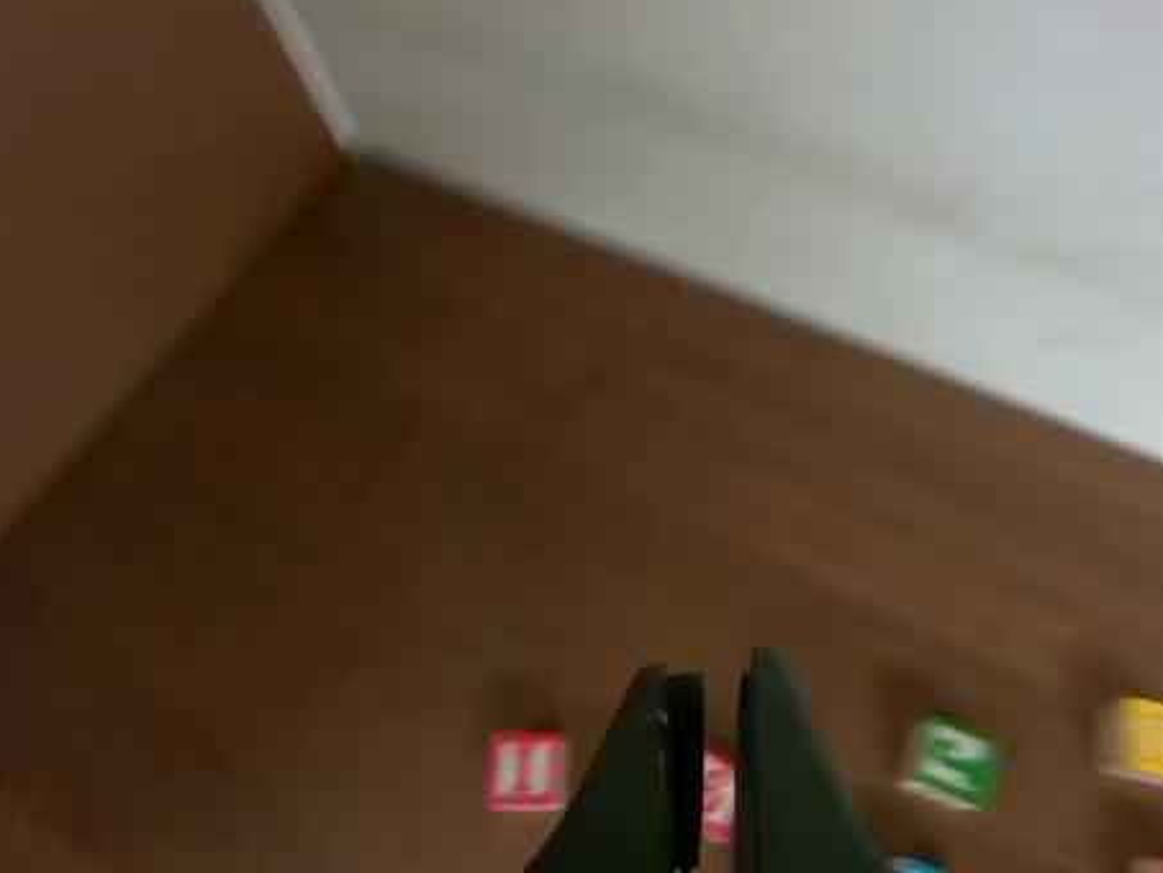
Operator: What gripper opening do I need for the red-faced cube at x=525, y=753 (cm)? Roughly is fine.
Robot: About 3 cm.
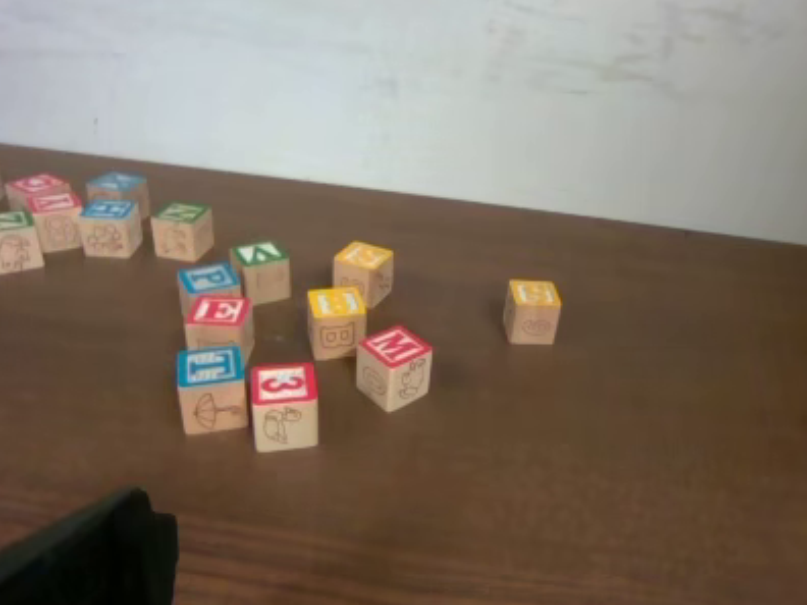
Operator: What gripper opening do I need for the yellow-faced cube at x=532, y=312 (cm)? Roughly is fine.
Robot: About 4 cm.
